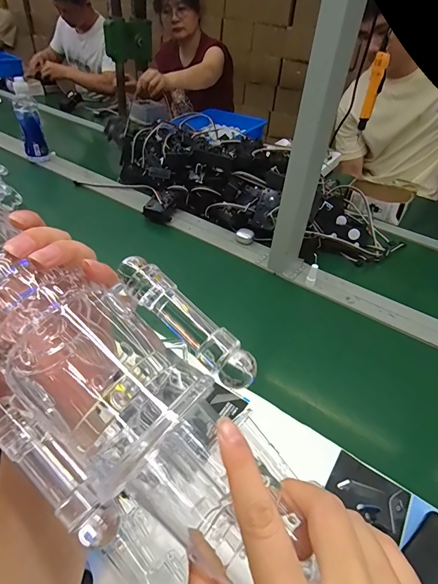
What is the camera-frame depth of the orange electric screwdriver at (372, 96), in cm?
101.2
